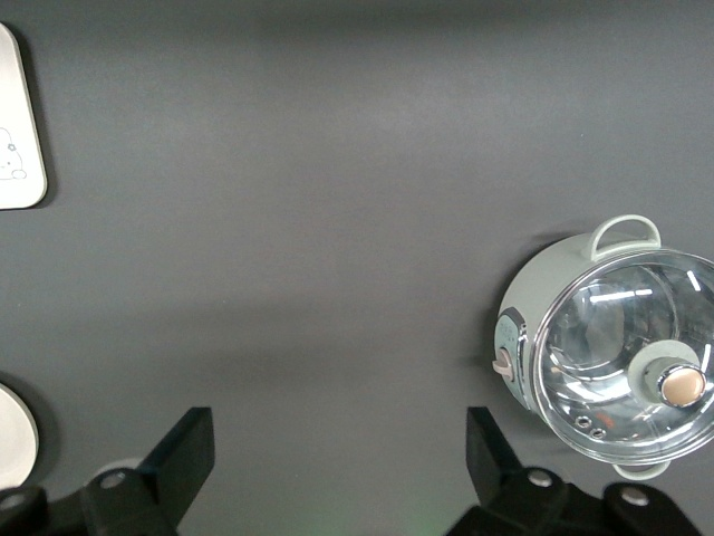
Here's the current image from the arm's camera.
Q: Depth of point [212, 269] from the viewer?
A: 22.3in
Q: Compare the depth of point [132, 489] and point [694, 233]; which is closer to the camera?
A: Point [132, 489]
Q: Calculate the distance from point [132, 489] to point [566, 385].
A: 21.1in
Q: What distance is point [566, 385] from the camera at?
A: 20.9in
Q: What depth would a depth sensor at the camera report for point [48, 211]?
A: 21.8in
Q: Report the depth value at point [672, 281].
A: 19.6in
Q: Quick one: depth of point [64, 218]?
A: 21.8in
